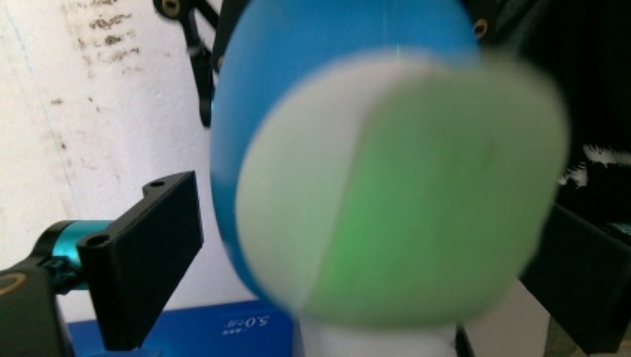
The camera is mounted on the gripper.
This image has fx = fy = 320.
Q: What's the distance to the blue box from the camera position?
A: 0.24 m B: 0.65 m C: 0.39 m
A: A
